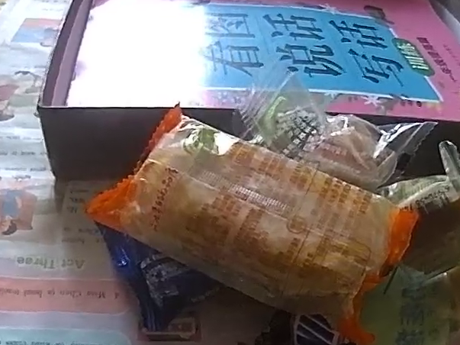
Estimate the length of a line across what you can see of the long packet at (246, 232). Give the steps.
True size ≈ 4.5 cm
Opposite edges: (224, 283), (281, 156)
Apparent size = √((281 - 224)² + (283 - 156)²) = 139 px
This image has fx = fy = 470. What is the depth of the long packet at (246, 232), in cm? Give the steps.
Depth = focal length · true size / apparent size = 470 · 4.5 / 139 = 15.2 cm
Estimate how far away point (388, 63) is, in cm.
30.2
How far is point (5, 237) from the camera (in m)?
0.173
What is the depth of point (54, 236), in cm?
17.9
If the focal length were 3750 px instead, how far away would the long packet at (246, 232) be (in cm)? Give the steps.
Depth = focal length · true size / apparent size = 3750 · 4.5 / 139 = 121.4 cm
